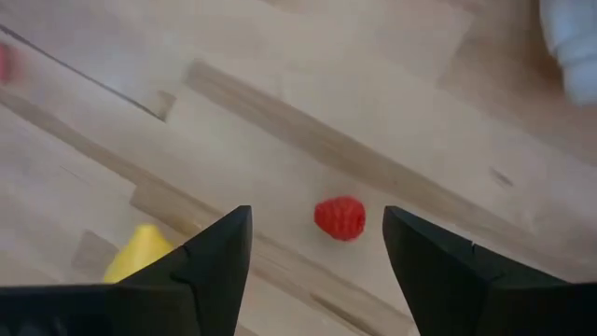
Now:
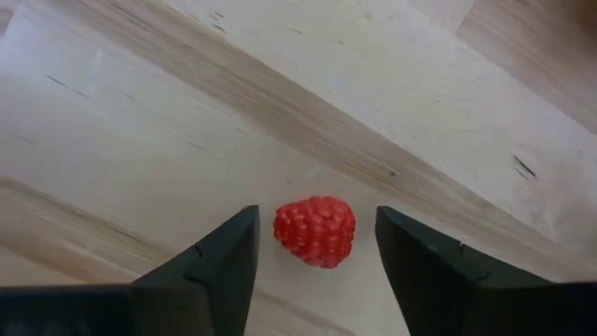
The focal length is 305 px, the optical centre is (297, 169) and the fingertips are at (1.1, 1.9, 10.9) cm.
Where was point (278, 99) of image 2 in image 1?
[316, 136]
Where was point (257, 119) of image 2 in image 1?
[303, 148]
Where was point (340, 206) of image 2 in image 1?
[354, 203]
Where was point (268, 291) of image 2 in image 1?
[309, 258]
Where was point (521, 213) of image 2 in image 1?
[503, 212]
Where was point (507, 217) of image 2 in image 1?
[490, 215]
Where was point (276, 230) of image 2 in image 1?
[315, 216]
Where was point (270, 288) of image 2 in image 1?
[310, 256]
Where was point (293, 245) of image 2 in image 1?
[325, 226]
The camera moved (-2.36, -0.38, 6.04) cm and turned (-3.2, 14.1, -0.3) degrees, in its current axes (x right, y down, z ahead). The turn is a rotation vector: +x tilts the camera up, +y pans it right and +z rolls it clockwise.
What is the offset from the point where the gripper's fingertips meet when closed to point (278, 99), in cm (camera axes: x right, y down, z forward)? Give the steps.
Same point in image 1: (316, 136)
Lens distortion: small
Without the rotation = (316, 136) rotated by (3.2, -14.1, 0.3) degrees = (240, 118)
Shift in x = 240 - 278 = -38 px
Pixels from centre = 240 - 297 = -57 px
Depth = (focal length * move right - pixels from centre * move ahead) / shift = (305 * (-2.36) - (-57) * 6.04) / (-38) = (-719.8 - (-344.28)) / (-38) = -375.52 / (-38) = 9.9 cm
Right of the camera = (x - centre x) * depth / focal length = (278 - 297) * 9.9 / 305 = -0.6 cm
Down from the camera = (y - centre y) * depth / focal length = (99 - 169) * 9.9 / 305 = -2.3 cm
Offset = (right, down, depth) - fingertips = (-0.6, -2.3, 9.9) - (1.1, 1.9, 10.9) = (-1.7, -4.2, -1.0) cm
Between the fingers? no
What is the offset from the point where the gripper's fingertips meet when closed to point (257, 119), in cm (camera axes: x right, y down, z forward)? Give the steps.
Same point in image 1: (303, 148)
Lens distortion: small
Without the rotation = (303, 148) rotated by (3.2, -14.1, 0.3) degrees = (227, 130)
Shift in x = 227 - 257 = -30 px
Pixels from centre = 227 - 297 = -70 px
Depth = (focal length * move right - pixels from centre * move ahead) / shift = (305 * (-2.36) - (-70) * 6.04) / (-30) = (-719.8 - (-422.8)) / (-30) = -297 / (-30) = 9.9 cm
Right of the camera = (x - centre x) * depth / focal length = (257 - 297) * 9.9 / 305 = -1.3 cm
Down from the camera = (y - centre y) * depth / focal length = (119 - 169) * 9.9 / 305 = -1.6 cm
Offset = (right, down, depth) - fingertips = (-1.3, -1.6, 9.9) - (1.1, 1.9, 10.9) = (-2.4, -3.5, -1.0) cm
Between the fingers? no
